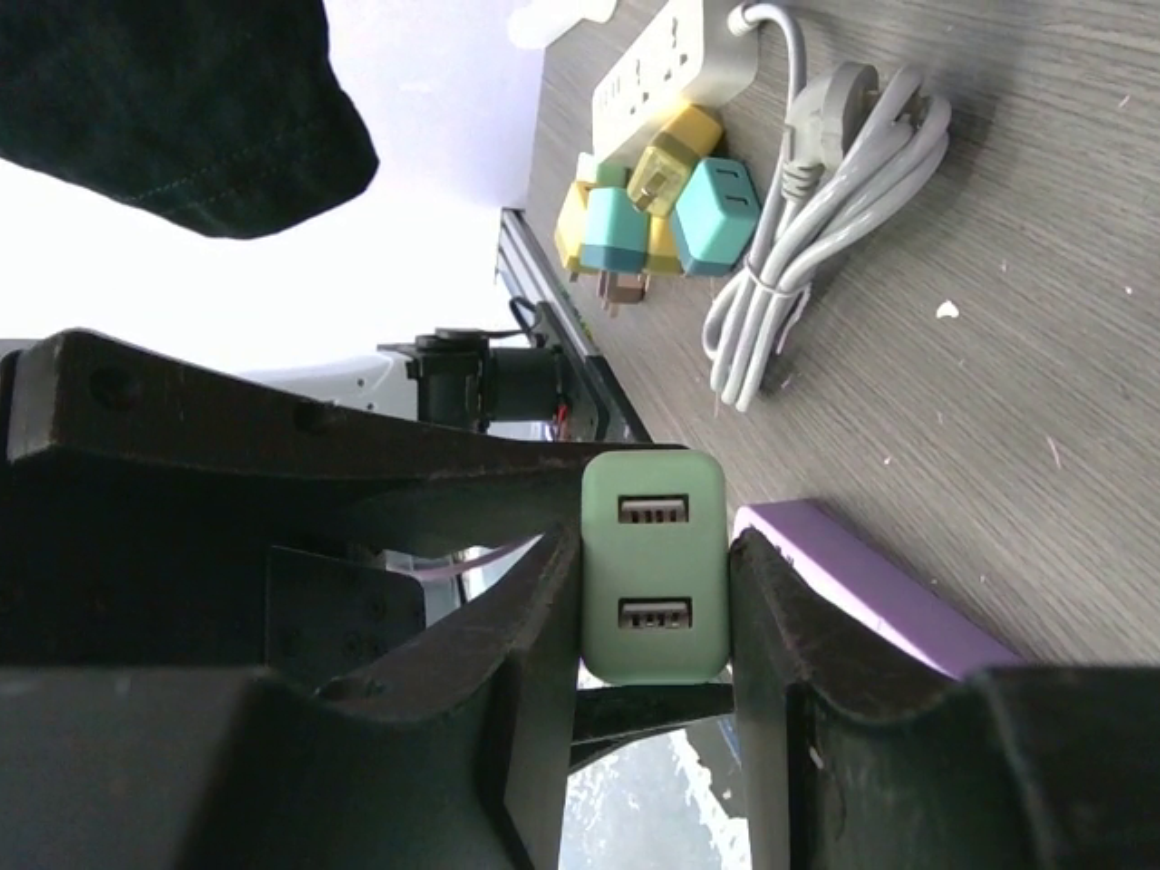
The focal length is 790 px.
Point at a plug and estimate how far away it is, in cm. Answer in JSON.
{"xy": [655, 490], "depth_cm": 13.5}
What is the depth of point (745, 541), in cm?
13.0
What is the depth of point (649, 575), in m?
0.132
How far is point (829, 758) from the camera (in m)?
0.052
